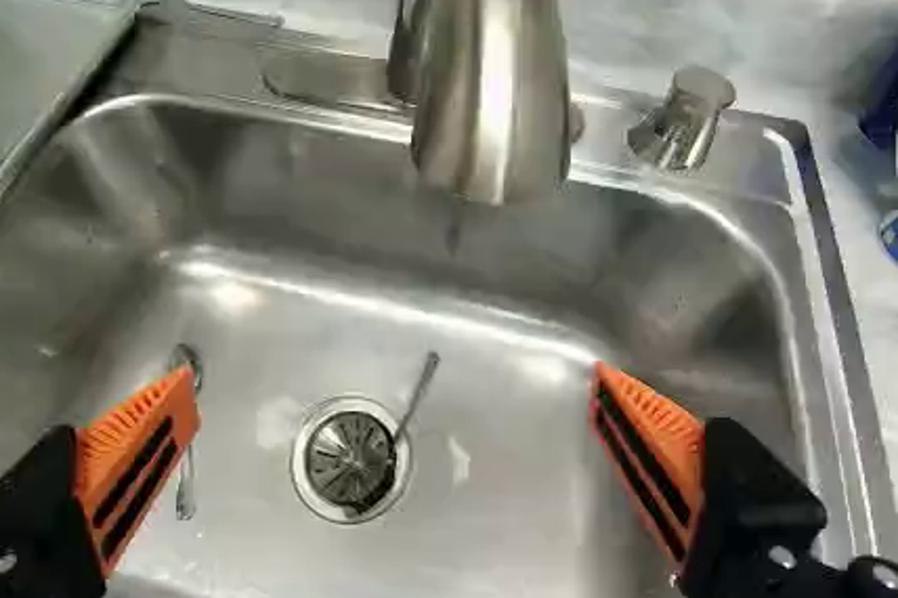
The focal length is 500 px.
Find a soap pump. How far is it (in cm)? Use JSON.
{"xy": [685, 118], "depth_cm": 35.0}
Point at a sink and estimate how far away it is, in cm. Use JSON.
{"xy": [288, 582], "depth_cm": 42.7}
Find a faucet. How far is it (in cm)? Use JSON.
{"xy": [494, 55], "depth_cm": 14.9}
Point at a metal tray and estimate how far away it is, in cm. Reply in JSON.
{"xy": [15, 15], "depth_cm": 44.7}
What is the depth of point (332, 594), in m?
0.423
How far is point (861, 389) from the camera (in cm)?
30.0
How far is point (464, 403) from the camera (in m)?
0.498
